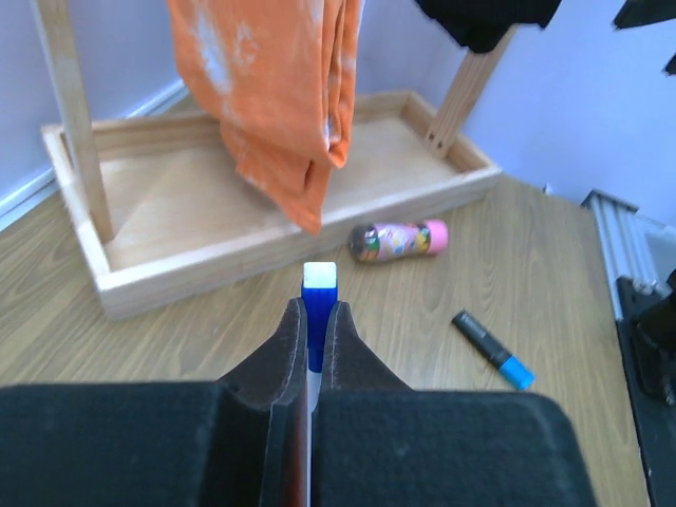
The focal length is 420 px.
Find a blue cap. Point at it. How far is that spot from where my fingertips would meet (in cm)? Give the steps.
Where the fingertips would meet: pixel (323, 310), depth ≈ 14.9 cm
Blue cap: pixel (512, 370), depth ≈ 44.6 cm
Forward = object depth - fingertip depth = 44.6 - 14.9 = 29.7 cm
Right of the fingertips ≈ 19.3 cm
Down from the fingertips ≈ 10.2 cm
Distance = sqrt(forward^2 + right^2 + down^2) = sqrt(29.7^2 + 19.3^2 + 10.2^2) = 36.9 cm
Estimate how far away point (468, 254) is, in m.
0.572
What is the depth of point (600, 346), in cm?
52.3
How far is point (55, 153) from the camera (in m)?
0.428
